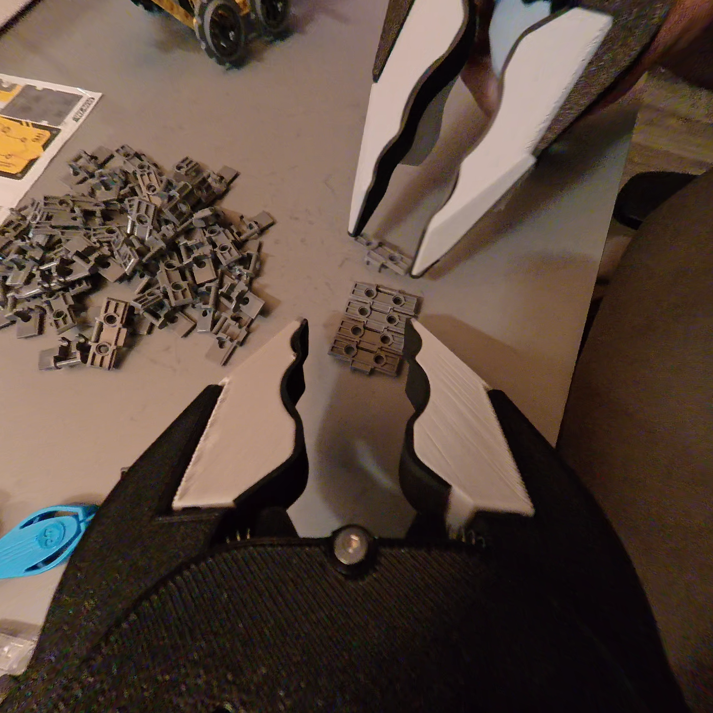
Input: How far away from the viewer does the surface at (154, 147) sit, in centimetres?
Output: 21.5 cm.
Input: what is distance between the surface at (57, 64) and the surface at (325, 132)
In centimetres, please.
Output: 23.5 cm.
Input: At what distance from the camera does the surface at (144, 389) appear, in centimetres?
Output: 16.0 cm.
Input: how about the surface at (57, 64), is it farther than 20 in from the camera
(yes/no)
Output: No.
